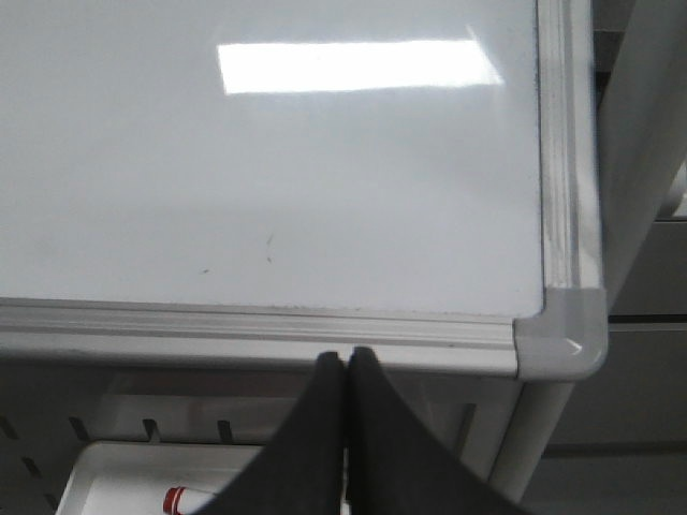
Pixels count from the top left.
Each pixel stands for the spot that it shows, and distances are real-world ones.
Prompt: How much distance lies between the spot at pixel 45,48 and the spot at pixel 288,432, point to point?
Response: 18.8 cm

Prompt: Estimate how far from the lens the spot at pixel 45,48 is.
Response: 19.9 cm

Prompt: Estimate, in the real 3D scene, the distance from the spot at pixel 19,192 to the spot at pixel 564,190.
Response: 19.8 cm

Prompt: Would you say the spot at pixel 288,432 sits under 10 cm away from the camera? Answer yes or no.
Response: yes

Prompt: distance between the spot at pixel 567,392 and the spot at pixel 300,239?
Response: 12.2 cm

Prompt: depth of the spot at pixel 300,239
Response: 19.0 cm

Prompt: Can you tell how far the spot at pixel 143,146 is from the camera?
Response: 19.5 cm

